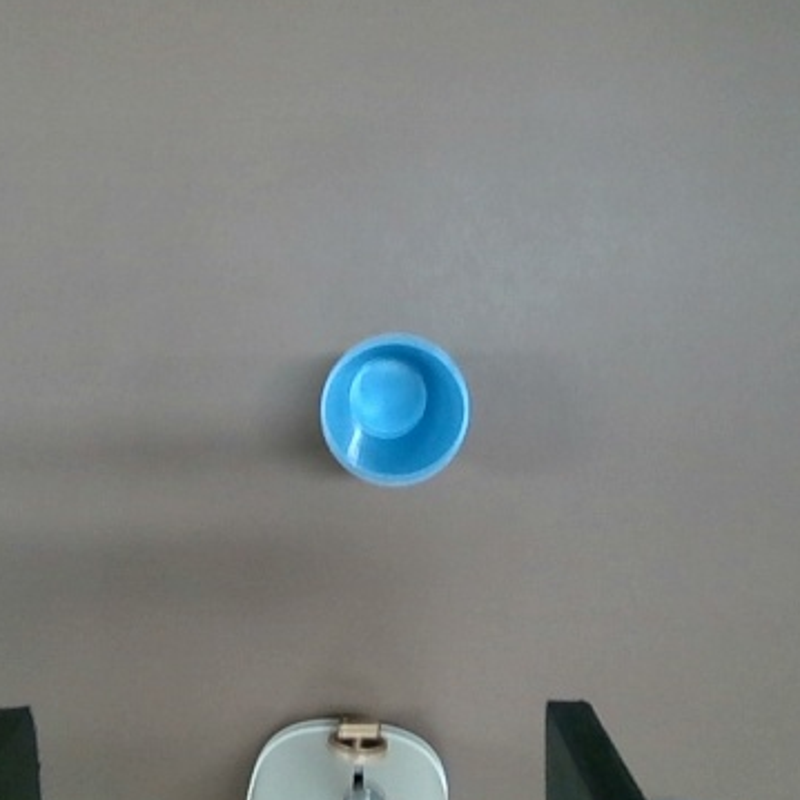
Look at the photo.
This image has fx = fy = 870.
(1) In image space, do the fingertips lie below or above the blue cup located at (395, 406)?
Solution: The fingertips appear below the blue cup located at (395, 406) in the shot.
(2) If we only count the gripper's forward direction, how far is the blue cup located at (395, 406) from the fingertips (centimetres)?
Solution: It's 41.5 cm.
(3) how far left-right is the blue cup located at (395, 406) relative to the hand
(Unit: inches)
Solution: For the blue cup located at (395, 406): 1.8 in right.
